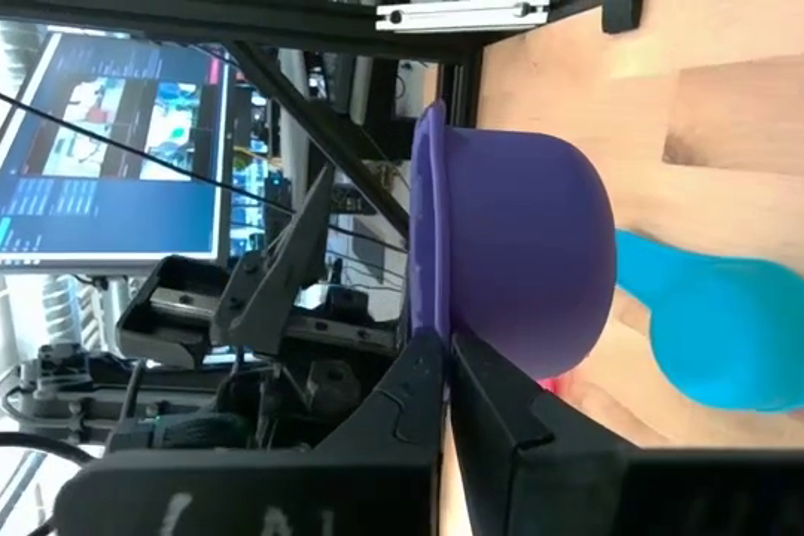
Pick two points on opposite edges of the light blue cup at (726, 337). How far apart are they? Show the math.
True size ≈ 6.4 cm
Edges: (712, 406), (744, 258)
Size in pixels = √((744 - 712)² + (406 - 258)²) = 151 px
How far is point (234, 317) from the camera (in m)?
0.201
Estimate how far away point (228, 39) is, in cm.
41.2
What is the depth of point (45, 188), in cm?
85.4
